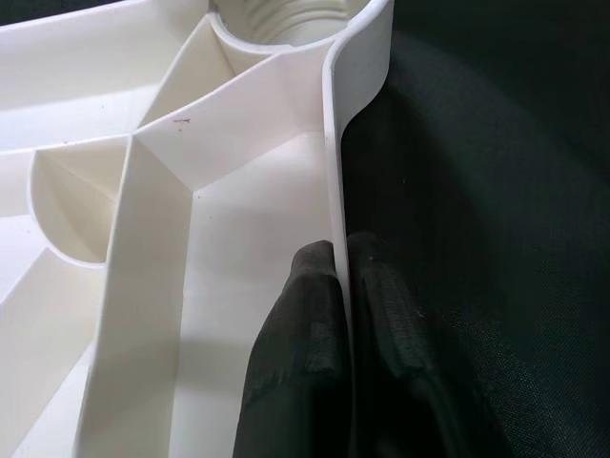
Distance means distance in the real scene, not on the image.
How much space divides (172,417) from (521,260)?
0.364 ft

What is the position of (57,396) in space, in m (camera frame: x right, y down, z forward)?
(-0.076, 0.049, 0.118)

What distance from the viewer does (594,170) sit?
0.112m

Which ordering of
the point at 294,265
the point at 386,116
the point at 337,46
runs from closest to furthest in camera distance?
the point at 294,265 < the point at 337,46 < the point at 386,116

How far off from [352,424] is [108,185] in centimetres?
12.3

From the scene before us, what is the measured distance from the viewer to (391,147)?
0.133 m

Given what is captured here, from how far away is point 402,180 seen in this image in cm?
12.7

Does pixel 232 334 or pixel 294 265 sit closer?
pixel 294 265

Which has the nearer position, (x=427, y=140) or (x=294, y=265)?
(x=294, y=265)

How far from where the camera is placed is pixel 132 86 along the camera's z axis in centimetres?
18.0

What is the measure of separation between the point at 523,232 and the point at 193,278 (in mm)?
106

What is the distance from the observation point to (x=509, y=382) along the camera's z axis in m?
0.095

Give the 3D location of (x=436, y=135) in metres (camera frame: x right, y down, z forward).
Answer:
(0.043, -0.033, 0.130)

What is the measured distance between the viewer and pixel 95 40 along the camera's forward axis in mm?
149

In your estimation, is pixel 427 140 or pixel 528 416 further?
pixel 427 140

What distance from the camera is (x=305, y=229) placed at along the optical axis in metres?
0.132

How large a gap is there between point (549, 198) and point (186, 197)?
0.400 ft

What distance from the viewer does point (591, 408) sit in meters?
0.089

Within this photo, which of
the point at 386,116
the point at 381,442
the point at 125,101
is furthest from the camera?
the point at 125,101

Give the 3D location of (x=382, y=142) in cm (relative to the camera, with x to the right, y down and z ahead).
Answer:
(2.6, -3.1, 13.4)

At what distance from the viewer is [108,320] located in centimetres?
10.6

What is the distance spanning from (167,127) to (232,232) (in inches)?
1.63

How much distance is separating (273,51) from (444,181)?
0.220 ft
